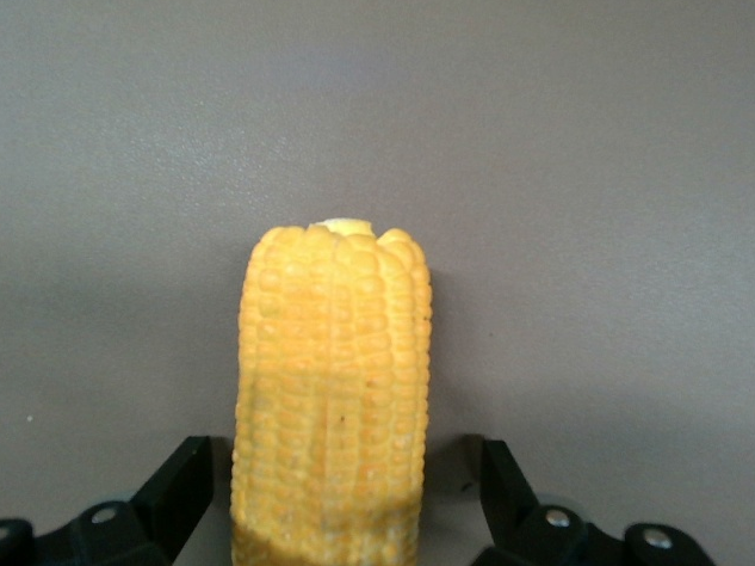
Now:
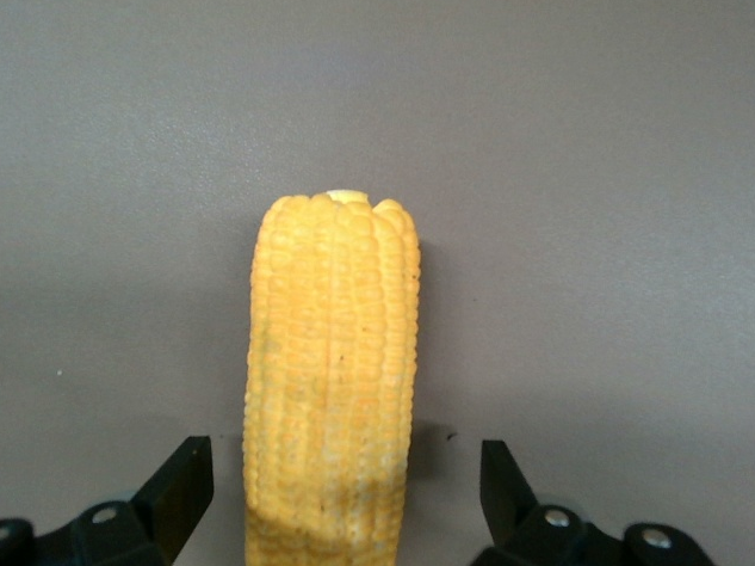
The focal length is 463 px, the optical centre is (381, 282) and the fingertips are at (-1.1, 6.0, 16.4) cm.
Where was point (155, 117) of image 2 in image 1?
[136, 134]
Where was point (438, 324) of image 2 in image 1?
[450, 362]
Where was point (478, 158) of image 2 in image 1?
[494, 177]
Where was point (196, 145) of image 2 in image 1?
[180, 164]
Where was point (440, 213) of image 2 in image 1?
[452, 238]
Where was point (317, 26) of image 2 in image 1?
[314, 33]
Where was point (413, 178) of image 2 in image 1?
[421, 200]
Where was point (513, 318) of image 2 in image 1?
[534, 355]
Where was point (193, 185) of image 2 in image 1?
[178, 209]
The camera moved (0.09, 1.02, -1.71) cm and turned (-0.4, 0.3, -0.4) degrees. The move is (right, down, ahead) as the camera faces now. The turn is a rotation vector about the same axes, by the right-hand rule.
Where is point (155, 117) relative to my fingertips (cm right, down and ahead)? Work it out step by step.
Same point in image 1: (136, 134)
Lens distortion: small
Without the rotation = (136, 134) rotated by (0.4, -0.3, 0.4) degrees = (133, 128)
Disparity in x = 133 - 155 = -22 px
Pixels from centre = 133 - 381 = -248 px
Depth = (focal length * move right - pixels from centre * move ahead) / disparity = (463 * 0.09 - (-248) * (-1.71)) / (-22) = (41.67 - 424.08) / (-22) = -382.41 / (-22) = 17.4 cm
Right of the camera = (x - centre x) * depth / focal length = (155 - 381) * 17.4 / 463 = -8.5 cm
Down from the camera = (y - centre y) * depth / focal length = (117 - 282) * 17.4 / 463 = -6.2 cm
Offset = (right, down, depth) - fingertips = (-8.5, -6.2, 17.4) - (-1.1, 6.0, 16.4) = (-7.4, -12.2, 1.0) cm
Would closing now pinch that exact spot? no
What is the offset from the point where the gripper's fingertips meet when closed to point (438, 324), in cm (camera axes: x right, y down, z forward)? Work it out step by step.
Same point in image 1: (450, 362)
Lens distortion: small
Without the rotation = (450, 362) rotated by (0.4, -0.3, 0.4) degrees = (447, 359)
Disparity in y = 359 - 324 = 35 px
Pixels from centre = 359 - 282 = 77 px
Depth = (focal length * move down - pixels from centre * move ahead) / disparity = (463 * 1.02 - 77 * (-1.71)) / 35 = (472.26 - (-131.67)) / 35 = 603.93 / 35 = 17.3 cm
Right of the camera = (x - centre x) * depth / focal length = (438 - 381) * 17.3 / 463 = 2.1 cm
Down from the camera = (y - centre y) * depth / focal length = (324 - 282) * 17.3 / 463 = 1.6 cm
Offset = (right, down, depth) - fingertips = (2.1, 1.6, 17.3) - (-1.1, 6.0, 16.4) = (3.2, -4.4, 0.9) cm
Would closing now pinch that exact spot? no
